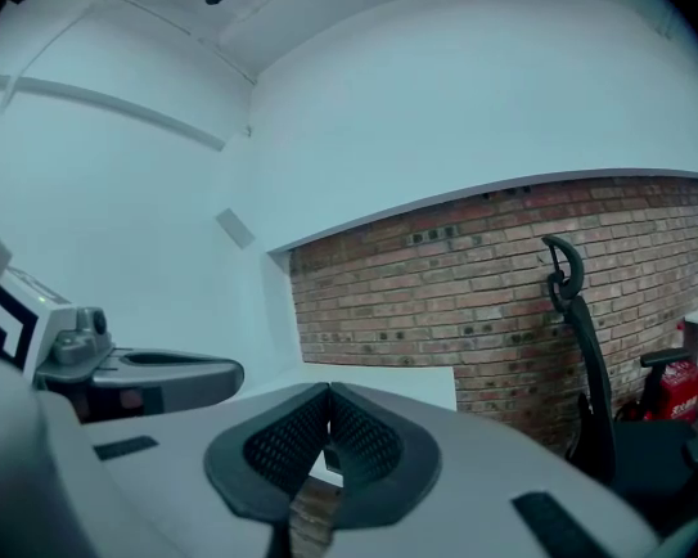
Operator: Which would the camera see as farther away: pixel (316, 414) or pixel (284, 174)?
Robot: Pixel (284, 174), I'd say.
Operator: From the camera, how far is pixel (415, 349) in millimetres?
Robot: It's roughly 807 millimeters from the lens.
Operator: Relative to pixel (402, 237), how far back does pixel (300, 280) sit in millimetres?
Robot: Estimated 245 millimeters.
